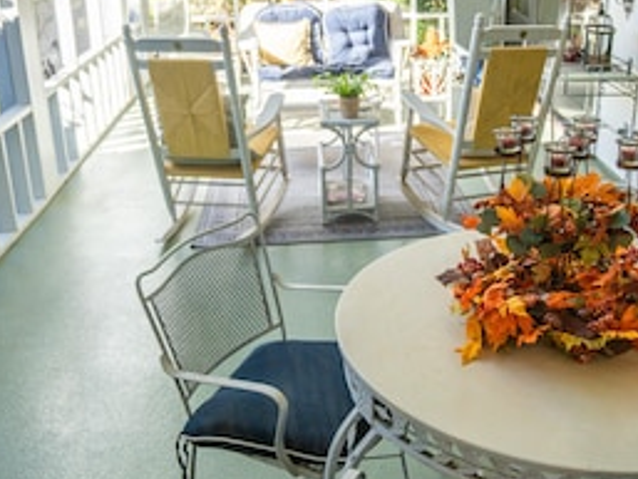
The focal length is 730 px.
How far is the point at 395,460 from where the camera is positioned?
2.08 meters

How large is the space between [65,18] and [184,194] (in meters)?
1.35

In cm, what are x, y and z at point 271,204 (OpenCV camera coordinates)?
(-23, -19, 383)

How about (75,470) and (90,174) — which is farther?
(90,174)

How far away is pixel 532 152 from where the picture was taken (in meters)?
2.94

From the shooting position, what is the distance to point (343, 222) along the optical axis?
11.8 ft

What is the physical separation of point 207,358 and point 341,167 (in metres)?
2.44

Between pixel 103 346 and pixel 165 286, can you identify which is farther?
pixel 103 346

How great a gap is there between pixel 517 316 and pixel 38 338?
2.05 meters

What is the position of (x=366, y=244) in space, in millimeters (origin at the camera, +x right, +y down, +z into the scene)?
(227, 13, 3364)

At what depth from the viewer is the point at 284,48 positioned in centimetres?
540

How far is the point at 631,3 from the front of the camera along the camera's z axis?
3.44 meters

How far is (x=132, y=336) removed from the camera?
2772 millimetres

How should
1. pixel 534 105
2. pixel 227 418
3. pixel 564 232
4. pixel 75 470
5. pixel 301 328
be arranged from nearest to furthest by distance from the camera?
pixel 564 232 → pixel 227 418 → pixel 75 470 → pixel 301 328 → pixel 534 105

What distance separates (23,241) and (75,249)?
0.27 m

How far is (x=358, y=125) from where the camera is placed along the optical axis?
3.56 m

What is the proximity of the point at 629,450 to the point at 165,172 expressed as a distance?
8.65 ft

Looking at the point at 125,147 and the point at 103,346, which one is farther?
the point at 125,147

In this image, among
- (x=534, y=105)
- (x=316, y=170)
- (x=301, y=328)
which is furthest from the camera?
(x=316, y=170)

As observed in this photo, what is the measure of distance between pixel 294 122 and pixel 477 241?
12.6 ft

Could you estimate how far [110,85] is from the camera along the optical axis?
5.24m

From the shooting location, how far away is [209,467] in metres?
2.11

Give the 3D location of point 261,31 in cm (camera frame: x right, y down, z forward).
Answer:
(-41, -157, 543)
